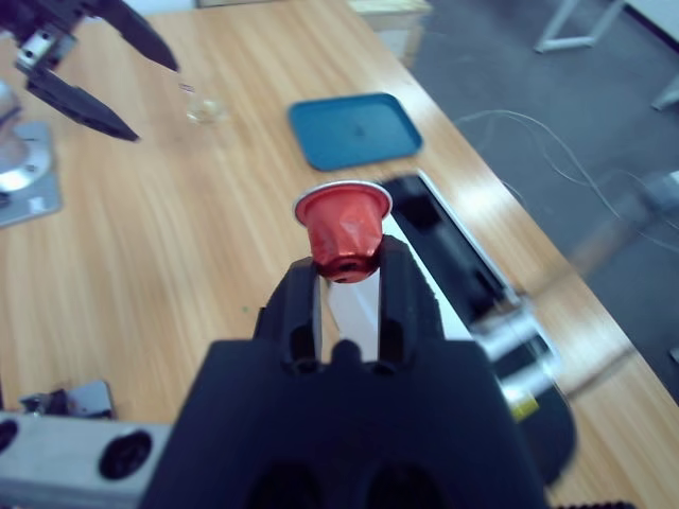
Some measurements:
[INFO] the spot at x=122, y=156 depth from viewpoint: 0.497 meters.
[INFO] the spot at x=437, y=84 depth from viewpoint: 2.031 meters.
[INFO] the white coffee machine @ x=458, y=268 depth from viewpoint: 0.242 meters.
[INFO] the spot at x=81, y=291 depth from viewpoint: 0.397 meters.
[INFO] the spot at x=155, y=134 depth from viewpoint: 0.526 meters.
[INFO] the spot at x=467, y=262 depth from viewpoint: 0.246 meters.
